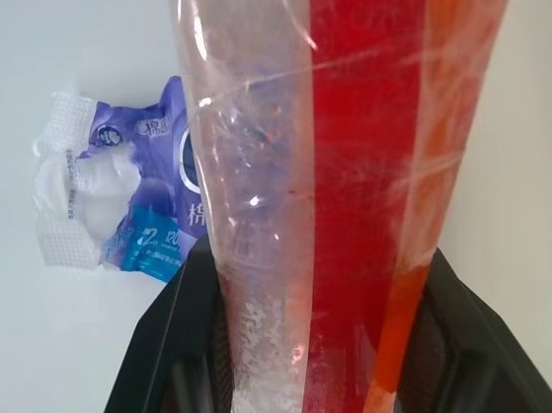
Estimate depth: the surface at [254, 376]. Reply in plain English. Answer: From the viewpoint of this photo, the surface at [254, 376] is 3.0 in away.
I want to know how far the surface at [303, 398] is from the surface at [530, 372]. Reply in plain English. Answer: The straight-line distance between the surface at [303, 398] and the surface at [530, 372] is 1.5 in.
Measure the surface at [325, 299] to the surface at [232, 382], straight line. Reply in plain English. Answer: distance from the surface at [325, 299] to the surface at [232, 382] is roughly 1.1 in
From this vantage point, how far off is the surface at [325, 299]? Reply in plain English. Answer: The distance between the lens and the surface at [325, 299] is 2.5 in.
